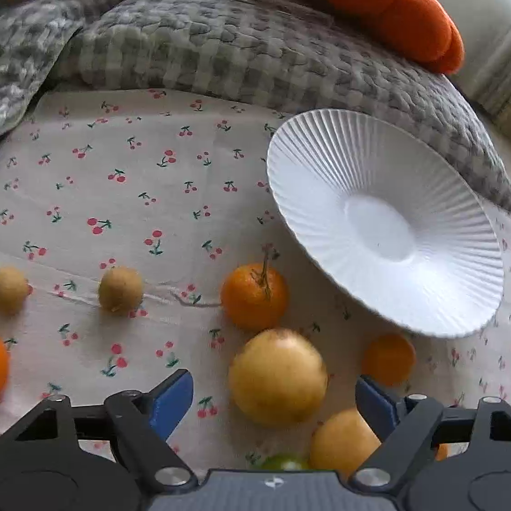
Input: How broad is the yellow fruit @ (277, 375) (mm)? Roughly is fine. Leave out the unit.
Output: 48
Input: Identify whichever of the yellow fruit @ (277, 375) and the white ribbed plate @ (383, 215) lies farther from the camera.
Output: white ribbed plate
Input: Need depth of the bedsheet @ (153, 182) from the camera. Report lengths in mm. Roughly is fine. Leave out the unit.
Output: 225
